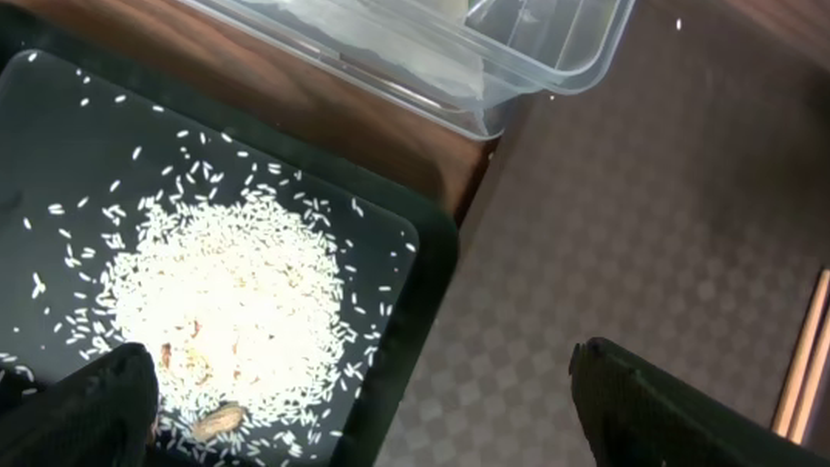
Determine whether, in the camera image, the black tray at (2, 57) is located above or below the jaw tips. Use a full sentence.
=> In the camera image, the black tray at (2, 57) is above the jaw tips.
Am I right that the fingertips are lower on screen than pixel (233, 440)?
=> No.
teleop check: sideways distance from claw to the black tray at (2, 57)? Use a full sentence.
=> To be in line with the black tray, the fingertips should slide 7.5 inches to the left.
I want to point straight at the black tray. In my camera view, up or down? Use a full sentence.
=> Seen from the hand camera, aiming at the black tray calls for a shift up.
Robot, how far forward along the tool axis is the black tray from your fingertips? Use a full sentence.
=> Only counting the approach direction, the black tray is forward of the fingertip plane by 7.8 inches.
